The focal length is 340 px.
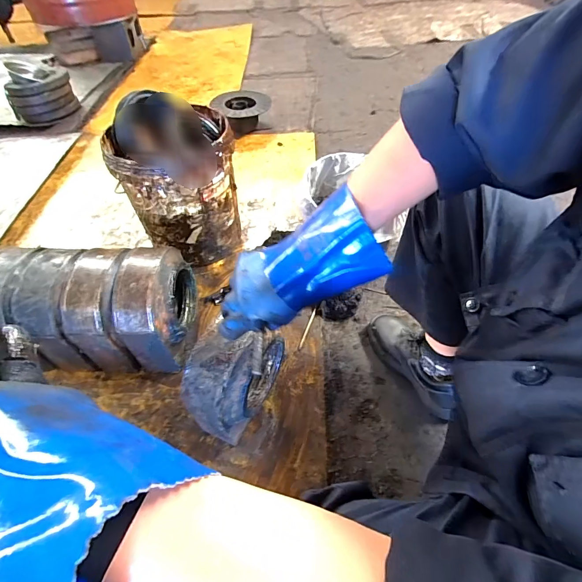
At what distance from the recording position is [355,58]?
233.5 centimetres

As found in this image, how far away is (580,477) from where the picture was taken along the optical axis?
0.201 metres

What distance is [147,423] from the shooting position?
729mm

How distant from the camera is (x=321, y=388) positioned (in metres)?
0.774

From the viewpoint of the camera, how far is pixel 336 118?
5.496ft

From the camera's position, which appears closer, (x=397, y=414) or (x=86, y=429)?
(x=86, y=429)

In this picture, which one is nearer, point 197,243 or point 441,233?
point 441,233

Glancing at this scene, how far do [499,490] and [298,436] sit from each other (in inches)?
17.75

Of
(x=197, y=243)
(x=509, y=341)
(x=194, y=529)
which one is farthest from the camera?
(x=197, y=243)

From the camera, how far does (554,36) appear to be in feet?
0.770

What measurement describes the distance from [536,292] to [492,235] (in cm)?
22.4

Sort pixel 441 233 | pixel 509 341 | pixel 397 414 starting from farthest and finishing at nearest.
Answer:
pixel 397 414 → pixel 441 233 → pixel 509 341

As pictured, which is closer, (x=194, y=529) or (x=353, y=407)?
(x=194, y=529)

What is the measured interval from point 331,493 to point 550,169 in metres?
0.318

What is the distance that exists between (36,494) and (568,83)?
1.226ft

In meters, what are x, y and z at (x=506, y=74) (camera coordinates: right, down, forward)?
(0.164, -0.165, 0.262)

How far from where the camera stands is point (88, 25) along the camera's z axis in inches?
76.16

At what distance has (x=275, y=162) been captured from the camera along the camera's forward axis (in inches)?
54.79

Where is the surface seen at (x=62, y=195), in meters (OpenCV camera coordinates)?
(-0.832, -0.349, 1.247)

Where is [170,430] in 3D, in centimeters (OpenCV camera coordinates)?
(-25.1, 29.2, 71.6)

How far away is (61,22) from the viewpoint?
1.825 metres

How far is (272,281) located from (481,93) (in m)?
0.237

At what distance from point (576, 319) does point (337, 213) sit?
0.699 feet
